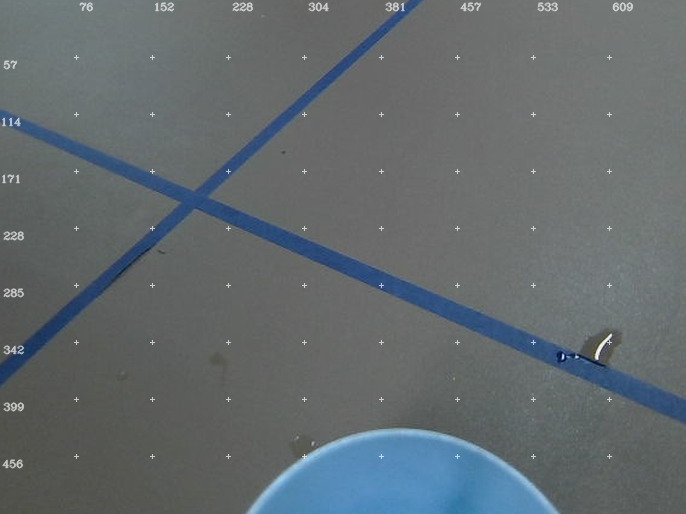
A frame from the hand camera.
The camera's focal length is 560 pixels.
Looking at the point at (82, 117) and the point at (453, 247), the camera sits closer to the point at (453, 247).
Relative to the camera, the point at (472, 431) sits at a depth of 21 centimetres.
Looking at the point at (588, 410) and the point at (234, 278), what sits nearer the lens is the point at (588, 410).
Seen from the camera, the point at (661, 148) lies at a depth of 31 centimetres.
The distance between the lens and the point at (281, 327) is 25 centimetres.
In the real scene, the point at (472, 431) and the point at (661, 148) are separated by 20 centimetres, point to point.
